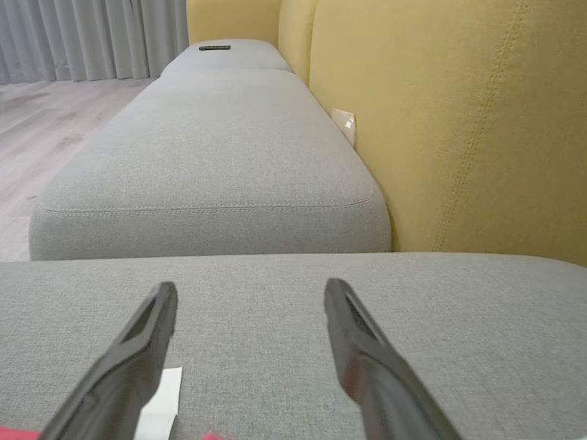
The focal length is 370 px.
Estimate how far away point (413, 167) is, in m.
0.51
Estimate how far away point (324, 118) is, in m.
0.82
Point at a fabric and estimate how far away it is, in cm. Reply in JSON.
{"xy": [219, 172], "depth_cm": 56.0}
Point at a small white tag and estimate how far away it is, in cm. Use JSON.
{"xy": [345, 120], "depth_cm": 81.1}
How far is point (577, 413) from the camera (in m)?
0.20
